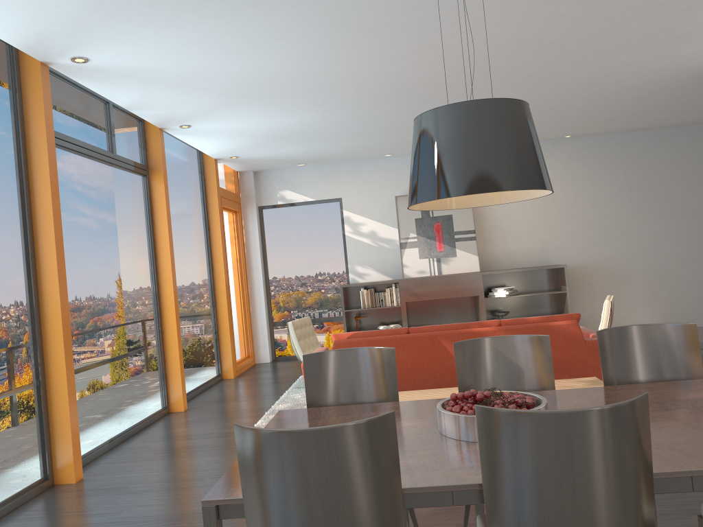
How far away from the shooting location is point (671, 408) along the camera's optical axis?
2.42m

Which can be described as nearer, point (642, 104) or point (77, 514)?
point (77, 514)

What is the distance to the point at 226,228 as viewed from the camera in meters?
9.33

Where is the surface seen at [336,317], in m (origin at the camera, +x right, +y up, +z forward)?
(-0.25, -0.97, 10.02)

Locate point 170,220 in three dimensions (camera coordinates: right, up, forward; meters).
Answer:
(-2.03, 0.42, 6.83)

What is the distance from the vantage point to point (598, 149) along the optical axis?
9.64 metres

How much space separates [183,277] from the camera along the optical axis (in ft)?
24.9

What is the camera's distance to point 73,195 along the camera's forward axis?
521 cm

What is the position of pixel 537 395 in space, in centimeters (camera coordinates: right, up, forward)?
(75, -55, 244)

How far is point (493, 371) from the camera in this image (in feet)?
10.2

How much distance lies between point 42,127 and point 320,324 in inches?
243

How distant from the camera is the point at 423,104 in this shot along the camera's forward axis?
22.4ft

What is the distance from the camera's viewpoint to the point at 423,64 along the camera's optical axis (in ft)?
17.8

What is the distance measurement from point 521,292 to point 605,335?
6681 mm

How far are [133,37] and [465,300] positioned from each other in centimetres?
624

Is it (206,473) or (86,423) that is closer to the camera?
(206,473)

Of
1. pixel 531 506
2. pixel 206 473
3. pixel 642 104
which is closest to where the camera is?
pixel 531 506

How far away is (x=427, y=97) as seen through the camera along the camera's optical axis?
21.5ft

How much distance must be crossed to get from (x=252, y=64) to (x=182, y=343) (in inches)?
147

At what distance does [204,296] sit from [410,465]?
6.68m

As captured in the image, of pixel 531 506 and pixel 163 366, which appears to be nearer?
pixel 531 506

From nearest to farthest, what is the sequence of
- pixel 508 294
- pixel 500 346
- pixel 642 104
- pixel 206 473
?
1. pixel 500 346
2. pixel 206 473
3. pixel 642 104
4. pixel 508 294

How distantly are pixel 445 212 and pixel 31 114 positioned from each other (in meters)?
6.41
